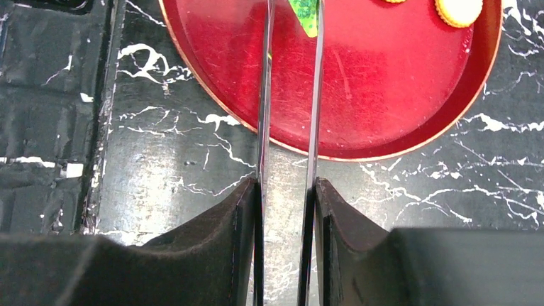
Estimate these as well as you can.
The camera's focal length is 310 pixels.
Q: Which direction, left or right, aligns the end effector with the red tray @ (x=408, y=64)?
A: Right
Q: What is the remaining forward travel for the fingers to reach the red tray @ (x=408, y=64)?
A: 158 millimeters
